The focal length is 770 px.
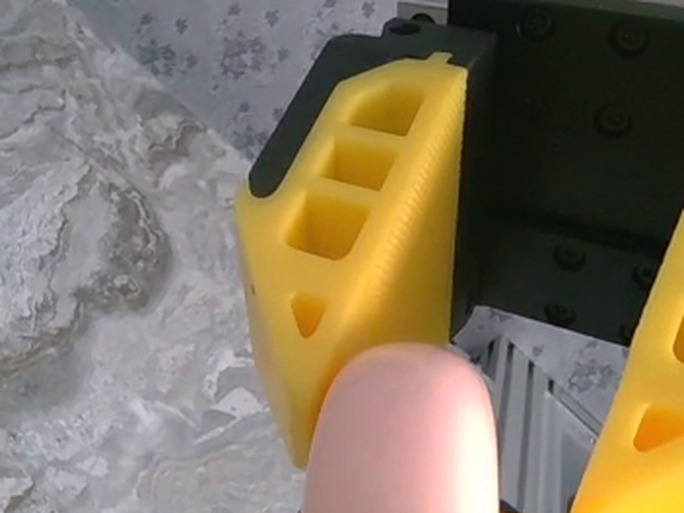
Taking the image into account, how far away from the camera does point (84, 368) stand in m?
0.422

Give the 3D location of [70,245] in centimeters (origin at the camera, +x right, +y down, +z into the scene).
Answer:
(-16.5, -0.6, 47.1)

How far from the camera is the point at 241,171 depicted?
641 mm

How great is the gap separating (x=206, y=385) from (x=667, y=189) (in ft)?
1.227

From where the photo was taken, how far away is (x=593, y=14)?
0.127m

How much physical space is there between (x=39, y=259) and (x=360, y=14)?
13.75 inches

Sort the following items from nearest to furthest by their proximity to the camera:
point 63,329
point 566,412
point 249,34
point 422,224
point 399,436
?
point 399,436, point 422,224, point 63,329, point 249,34, point 566,412

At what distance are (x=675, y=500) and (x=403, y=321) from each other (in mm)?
50

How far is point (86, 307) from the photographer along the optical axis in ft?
1.472

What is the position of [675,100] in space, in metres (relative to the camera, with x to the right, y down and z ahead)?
(0.057, -0.027, 0.129)

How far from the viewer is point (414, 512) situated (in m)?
0.070

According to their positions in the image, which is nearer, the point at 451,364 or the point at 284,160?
the point at 451,364

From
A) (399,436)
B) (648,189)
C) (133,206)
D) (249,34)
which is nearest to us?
(399,436)

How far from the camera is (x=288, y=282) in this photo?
0.104 metres

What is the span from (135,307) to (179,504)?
127 millimetres

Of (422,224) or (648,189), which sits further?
(648,189)

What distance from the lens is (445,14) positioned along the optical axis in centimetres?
15.1

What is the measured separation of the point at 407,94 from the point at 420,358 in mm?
55

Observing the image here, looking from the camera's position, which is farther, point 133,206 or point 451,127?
point 133,206

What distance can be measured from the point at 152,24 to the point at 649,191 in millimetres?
642

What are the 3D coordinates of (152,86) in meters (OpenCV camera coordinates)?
(-0.154, -0.138, 0.634)

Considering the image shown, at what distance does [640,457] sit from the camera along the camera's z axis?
8.1 centimetres

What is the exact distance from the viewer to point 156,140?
593 mm
